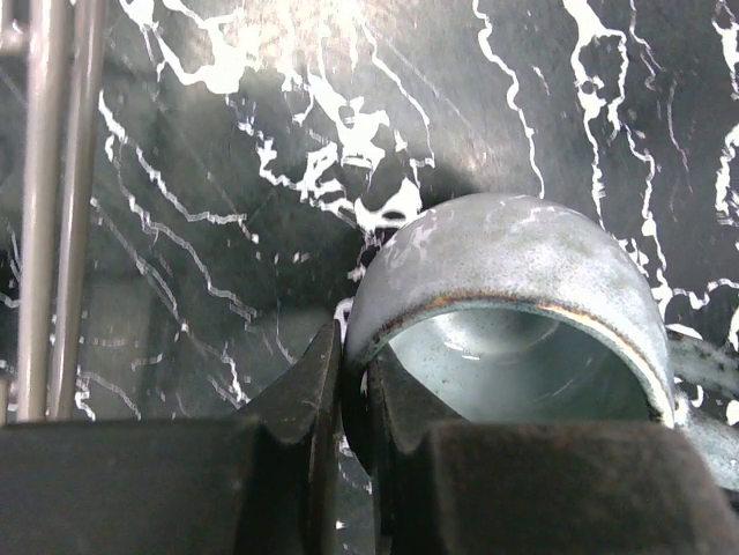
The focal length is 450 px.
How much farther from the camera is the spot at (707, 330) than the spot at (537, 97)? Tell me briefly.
The gap is 2.6in.
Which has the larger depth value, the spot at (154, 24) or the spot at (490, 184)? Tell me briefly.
The spot at (490, 184), I'd say.
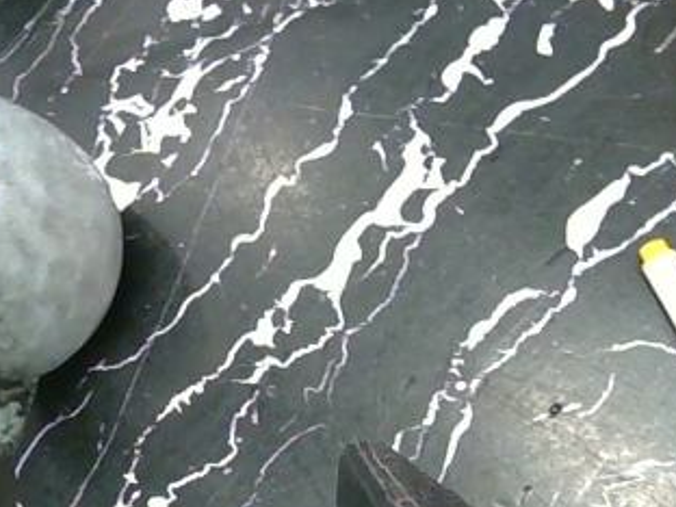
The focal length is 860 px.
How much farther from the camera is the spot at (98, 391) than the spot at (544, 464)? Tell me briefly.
The gap is 2.0in.
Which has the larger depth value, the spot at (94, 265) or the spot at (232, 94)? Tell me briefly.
The spot at (232, 94), I'd say.
